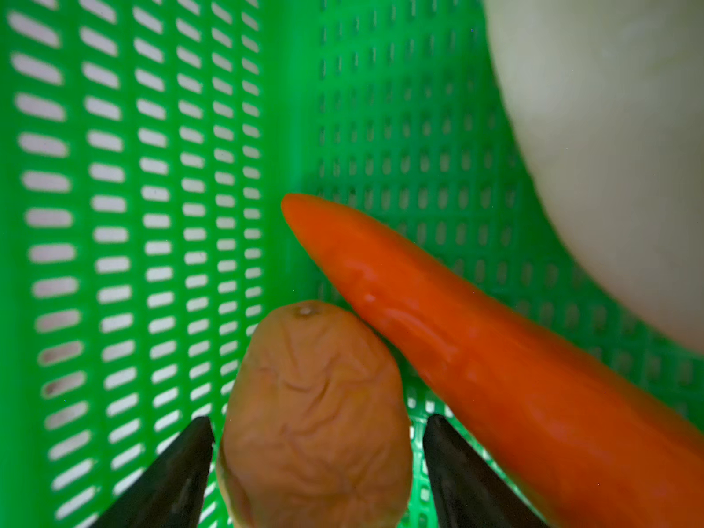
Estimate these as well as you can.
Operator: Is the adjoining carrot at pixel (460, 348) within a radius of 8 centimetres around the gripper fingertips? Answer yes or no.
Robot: yes
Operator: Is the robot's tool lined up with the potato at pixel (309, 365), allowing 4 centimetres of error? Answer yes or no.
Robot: yes
